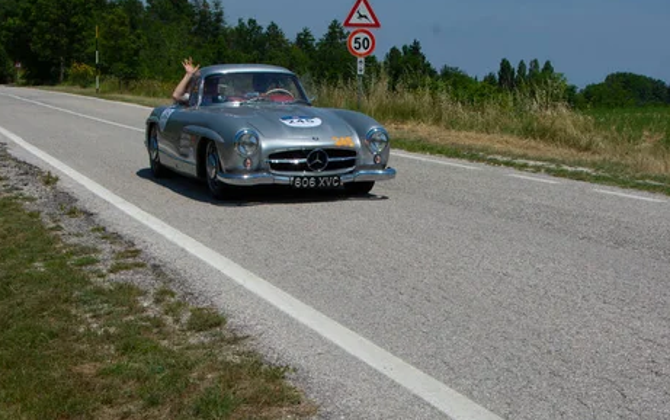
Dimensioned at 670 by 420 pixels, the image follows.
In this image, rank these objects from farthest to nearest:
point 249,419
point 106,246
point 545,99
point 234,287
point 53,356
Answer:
point 545,99 > point 106,246 > point 234,287 > point 53,356 > point 249,419

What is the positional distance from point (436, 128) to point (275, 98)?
8682 mm

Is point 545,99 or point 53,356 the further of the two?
point 545,99

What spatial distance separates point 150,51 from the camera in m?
76.0

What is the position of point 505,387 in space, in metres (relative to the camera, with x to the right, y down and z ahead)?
(0.71, 0.74, 3.86)

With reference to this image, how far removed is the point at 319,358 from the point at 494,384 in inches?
32.7

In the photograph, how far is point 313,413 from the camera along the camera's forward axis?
3559mm

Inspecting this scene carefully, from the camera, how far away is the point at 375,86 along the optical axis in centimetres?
2087

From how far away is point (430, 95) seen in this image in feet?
65.9

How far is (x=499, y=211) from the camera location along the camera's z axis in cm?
842

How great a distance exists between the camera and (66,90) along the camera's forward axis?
4476 centimetres

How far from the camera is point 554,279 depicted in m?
5.73

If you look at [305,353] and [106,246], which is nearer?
[305,353]

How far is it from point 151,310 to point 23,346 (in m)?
0.88

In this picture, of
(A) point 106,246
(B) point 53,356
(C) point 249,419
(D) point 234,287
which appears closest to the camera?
(C) point 249,419

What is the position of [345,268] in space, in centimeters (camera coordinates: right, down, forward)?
(7, 39, 608)

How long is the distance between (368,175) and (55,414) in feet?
19.3

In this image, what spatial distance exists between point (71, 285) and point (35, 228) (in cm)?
195

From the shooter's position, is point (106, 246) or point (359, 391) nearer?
point (359, 391)

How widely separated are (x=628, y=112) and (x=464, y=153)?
74.3 ft

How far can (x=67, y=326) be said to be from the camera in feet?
15.3

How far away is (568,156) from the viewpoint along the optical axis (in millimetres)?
14443

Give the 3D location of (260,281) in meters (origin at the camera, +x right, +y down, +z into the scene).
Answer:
(-0.47, 0.45, 5.72)
